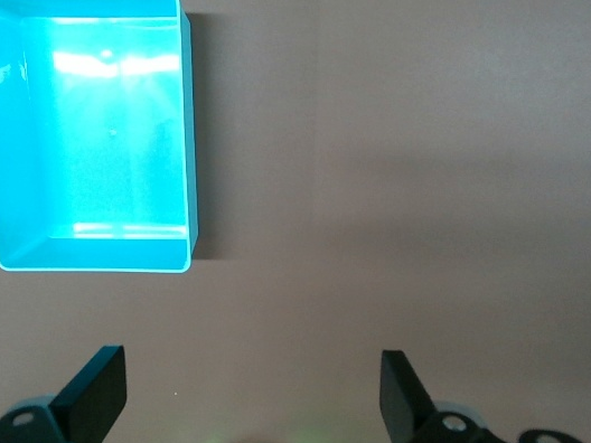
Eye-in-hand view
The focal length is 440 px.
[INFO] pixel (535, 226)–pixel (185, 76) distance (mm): 525
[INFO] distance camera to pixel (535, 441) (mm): 101
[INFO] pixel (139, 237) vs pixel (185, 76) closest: pixel (185, 76)
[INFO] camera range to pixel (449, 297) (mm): 658
